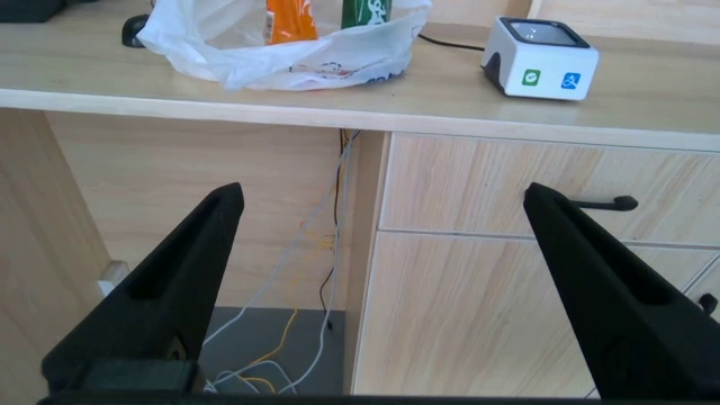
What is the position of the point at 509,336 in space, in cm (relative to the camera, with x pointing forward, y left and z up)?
(59.7, -23.8, -20.6)

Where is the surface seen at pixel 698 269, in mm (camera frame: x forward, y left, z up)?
(531, -484, -85)

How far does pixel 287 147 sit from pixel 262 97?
0.550 meters

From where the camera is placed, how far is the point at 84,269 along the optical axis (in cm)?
102.6

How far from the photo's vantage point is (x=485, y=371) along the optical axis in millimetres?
657

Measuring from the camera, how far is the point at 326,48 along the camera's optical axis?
14.28 inches

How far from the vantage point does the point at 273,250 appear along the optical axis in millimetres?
1120

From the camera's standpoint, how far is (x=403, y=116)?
358 millimetres

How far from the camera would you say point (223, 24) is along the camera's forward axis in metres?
0.473

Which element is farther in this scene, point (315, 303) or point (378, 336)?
point (315, 303)

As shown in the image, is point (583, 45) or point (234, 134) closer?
point (583, 45)

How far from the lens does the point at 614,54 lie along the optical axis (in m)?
0.657

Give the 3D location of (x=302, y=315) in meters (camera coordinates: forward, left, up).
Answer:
(1.244, 0.205, -0.358)

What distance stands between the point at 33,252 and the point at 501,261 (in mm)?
1029

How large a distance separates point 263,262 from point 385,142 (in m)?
0.872

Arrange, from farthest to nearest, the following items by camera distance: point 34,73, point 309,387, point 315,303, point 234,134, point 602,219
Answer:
point 315,303, point 309,387, point 234,134, point 602,219, point 34,73

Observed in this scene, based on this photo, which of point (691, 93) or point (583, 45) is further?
point (691, 93)

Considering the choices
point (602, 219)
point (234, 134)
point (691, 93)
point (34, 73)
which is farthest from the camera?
point (234, 134)

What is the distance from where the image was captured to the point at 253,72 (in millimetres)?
310

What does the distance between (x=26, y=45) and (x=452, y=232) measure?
0.579 meters

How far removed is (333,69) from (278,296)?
3.310 feet

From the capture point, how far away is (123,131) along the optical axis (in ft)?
2.898

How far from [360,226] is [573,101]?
0.348 metres
